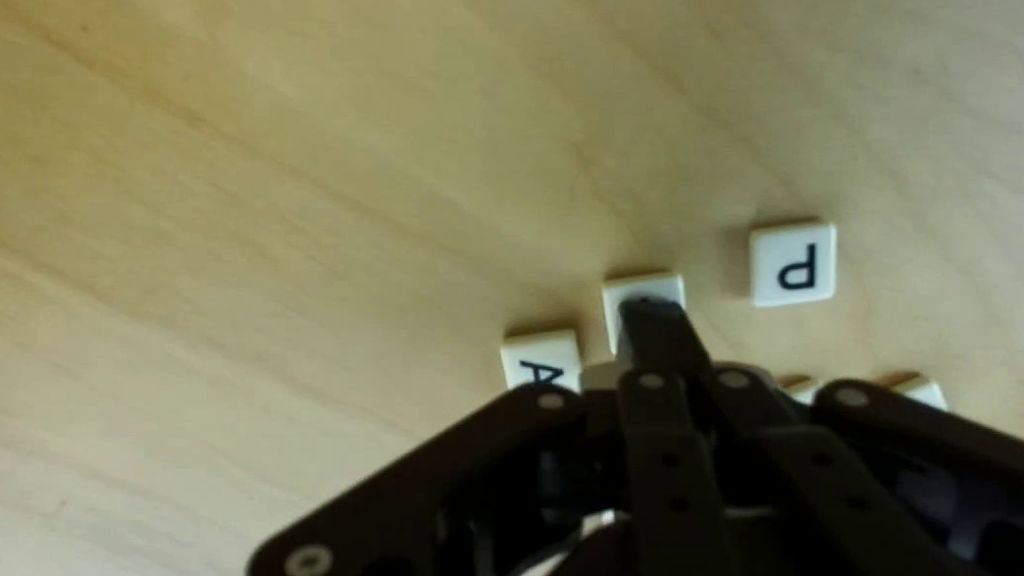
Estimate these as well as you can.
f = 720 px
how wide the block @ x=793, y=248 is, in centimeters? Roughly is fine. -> Just about 2 cm.
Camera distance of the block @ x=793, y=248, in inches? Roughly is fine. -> The block @ x=793, y=248 sits about 6 in away.
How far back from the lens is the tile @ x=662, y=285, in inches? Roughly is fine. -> Somewhere near 7 in.
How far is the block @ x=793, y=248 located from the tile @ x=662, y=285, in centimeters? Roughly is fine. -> ~3 cm
